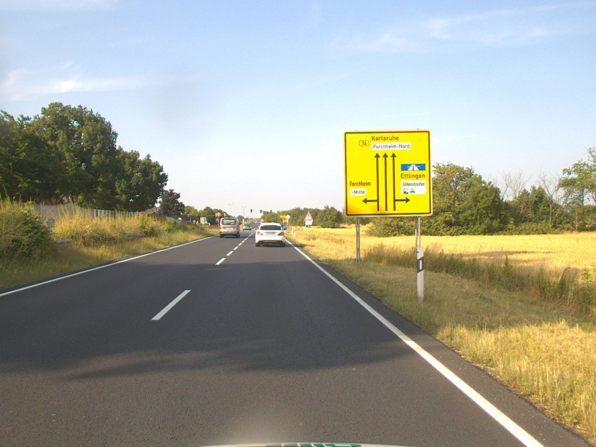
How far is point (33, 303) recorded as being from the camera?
10.8m

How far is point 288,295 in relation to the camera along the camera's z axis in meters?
12.5

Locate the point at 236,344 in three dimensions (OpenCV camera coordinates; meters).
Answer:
(-0.77, 1.44, 7.52)

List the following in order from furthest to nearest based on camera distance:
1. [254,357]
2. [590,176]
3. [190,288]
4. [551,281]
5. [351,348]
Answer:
[590,176], [551,281], [190,288], [351,348], [254,357]

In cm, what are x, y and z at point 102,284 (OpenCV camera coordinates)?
(-469, 139, 1428)

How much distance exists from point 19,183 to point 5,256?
47.3m

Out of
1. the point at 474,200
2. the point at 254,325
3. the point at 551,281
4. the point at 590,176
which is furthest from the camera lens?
the point at 590,176

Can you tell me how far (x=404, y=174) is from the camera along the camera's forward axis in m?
24.0

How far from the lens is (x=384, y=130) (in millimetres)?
23969

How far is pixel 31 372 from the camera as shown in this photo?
587 cm

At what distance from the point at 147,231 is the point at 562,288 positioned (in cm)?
3107

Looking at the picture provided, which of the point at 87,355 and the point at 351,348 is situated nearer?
the point at 87,355

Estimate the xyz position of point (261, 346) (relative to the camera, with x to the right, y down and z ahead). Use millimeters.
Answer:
(-454, 1449, 7442)

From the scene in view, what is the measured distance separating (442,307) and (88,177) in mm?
67834

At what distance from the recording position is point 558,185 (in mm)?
73519

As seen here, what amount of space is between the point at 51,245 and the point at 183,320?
1306 cm

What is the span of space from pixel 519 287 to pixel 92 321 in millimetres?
12018

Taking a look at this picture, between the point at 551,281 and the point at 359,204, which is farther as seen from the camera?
the point at 359,204

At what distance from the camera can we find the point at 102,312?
9953 mm

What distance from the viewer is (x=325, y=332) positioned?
841 cm

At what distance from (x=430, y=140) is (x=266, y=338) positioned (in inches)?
701

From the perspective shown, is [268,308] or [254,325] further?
[268,308]

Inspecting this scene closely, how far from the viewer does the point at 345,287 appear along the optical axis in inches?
546
